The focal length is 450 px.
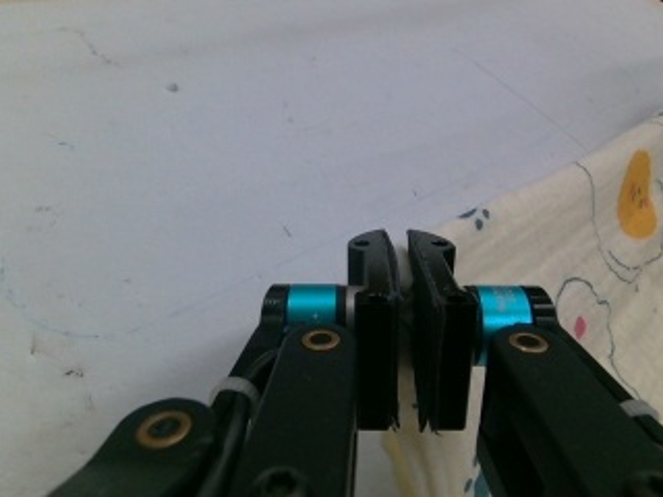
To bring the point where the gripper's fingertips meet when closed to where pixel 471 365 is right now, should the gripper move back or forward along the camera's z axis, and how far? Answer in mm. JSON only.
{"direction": "back", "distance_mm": 34}

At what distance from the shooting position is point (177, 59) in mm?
239

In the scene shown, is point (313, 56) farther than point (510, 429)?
Yes

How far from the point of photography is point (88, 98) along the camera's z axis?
20.7cm

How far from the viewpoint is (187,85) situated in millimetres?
226

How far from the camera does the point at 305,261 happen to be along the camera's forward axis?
17.2 centimetres

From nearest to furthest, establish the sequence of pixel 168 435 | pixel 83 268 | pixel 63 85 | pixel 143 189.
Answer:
pixel 168 435 < pixel 83 268 < pixel 143 189 < pixel 63 85

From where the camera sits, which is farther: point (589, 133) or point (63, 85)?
point (589, 133)

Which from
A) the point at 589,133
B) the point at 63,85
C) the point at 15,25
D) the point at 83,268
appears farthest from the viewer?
the point at 589,133

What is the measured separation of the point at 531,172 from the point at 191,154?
0.172 m

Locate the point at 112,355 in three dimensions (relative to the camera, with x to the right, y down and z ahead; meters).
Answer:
(-0.066, 0.032, 0.138)

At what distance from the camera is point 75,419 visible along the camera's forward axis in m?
0.125

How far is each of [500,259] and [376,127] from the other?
0.362 feet

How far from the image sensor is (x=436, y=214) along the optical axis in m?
0.201

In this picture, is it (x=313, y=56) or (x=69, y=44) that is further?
(x=313, y=56)

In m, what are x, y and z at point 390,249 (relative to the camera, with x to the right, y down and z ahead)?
(0.014, 0.000, 0.103)

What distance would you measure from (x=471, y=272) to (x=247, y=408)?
0.100 m

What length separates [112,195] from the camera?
17.5 centimetres

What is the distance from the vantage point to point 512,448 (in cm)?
6.7

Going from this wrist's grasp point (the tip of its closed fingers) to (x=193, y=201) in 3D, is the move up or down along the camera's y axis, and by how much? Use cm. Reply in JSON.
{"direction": "up", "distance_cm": 2.6}

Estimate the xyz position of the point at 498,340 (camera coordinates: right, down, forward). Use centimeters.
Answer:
(2.7, 1.5, 7.1)

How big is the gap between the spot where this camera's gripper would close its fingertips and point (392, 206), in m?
0.092

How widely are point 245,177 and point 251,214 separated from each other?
22 mm

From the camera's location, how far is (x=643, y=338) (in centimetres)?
17.7

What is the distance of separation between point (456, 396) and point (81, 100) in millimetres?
206

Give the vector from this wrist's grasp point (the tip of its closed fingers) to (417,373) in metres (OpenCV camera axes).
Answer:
(0.003, 0.019, -0.020)

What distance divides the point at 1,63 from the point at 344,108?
0.161m
